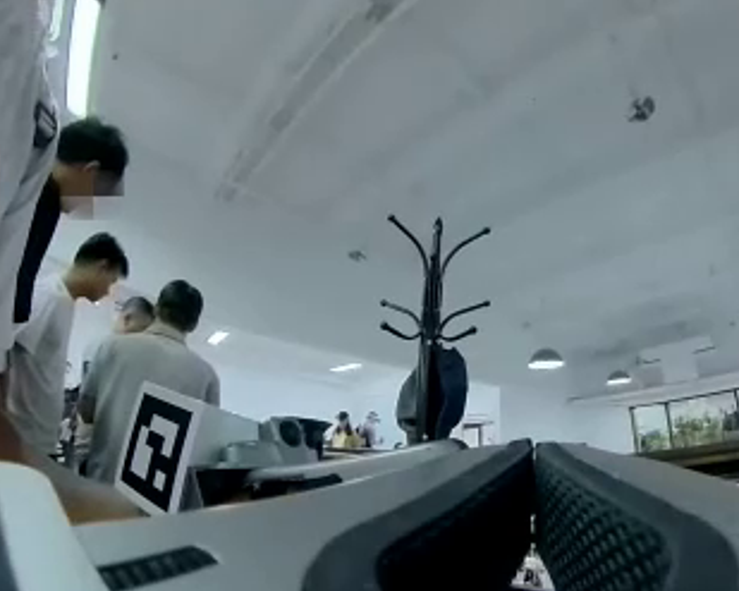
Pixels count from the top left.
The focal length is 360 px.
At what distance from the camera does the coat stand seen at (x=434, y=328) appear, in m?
It's 1.23 meters away.

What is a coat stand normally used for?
Hanging coats and hats

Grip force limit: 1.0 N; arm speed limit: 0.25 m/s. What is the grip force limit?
1.0 N

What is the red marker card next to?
The marker card is black and white, not red; it's by a person in a grey shirt.

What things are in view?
Several people, a coat stand with something dark hanging on it, a black and white marker, ceiling lights, a window and grey gripper parts.

